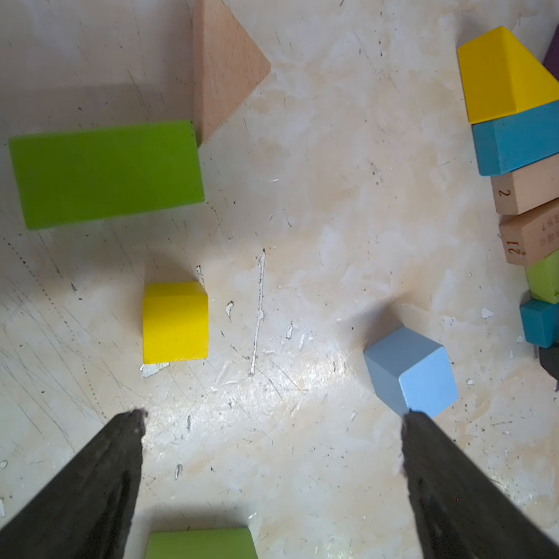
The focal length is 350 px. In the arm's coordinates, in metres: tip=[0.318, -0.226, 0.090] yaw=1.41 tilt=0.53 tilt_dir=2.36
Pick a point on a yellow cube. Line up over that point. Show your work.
Yellow cube: pixel (175, 323)
Spot straight below the gripper: (213, 340)
Gap right in the picture ~ -0.020 m
Gap up in the picture ~ 0.016 m
Picture right, in the arm's axes = (cos(yaw), sin(yaw)) = (cos(1.41), sin(1.41)) = (0.160, 0.987)
Picture up, in the arm's axes = (-sin(yaw), cos(yaw)) = (-0.987, 0.160)
Move = gap right * picture right + gap up * picture up = -0.020 * (0.160, 0.987) + 0.016 * (-0.987, 0.160) = (-0.019, -0.017) m
New position = tip + move = (0.318, -0.226) + (-0.019, -0.017) = (0.299, -0.243) m
Distance to move = sqrt((-0.019)**2 + (-0.017)**2) = 0.025 m
Lined up to begin with (within 0.02 m)? 0.025 >= 0.02, so no
